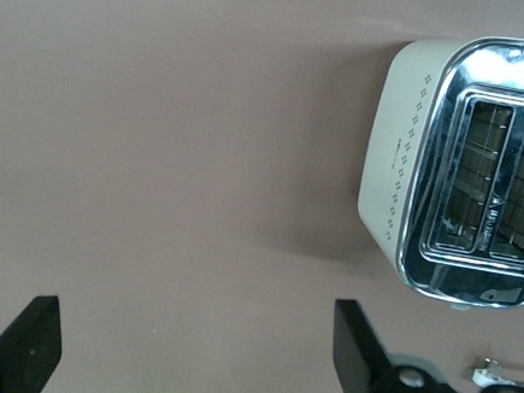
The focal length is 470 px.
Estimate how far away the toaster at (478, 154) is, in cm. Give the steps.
Physical span ≈ 24.3 cm
Edge pixels: (435, 297), (514, 38)
Apparent span = √((514 − 435)² + (297 − 38)²) = 271 px
Distance from the camera = focal length × physical span / apparent span = 470 × 24.3 / 271 = 42.1 cm
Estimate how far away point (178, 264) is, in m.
0.629
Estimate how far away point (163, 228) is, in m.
0.619
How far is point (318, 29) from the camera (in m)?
0.565
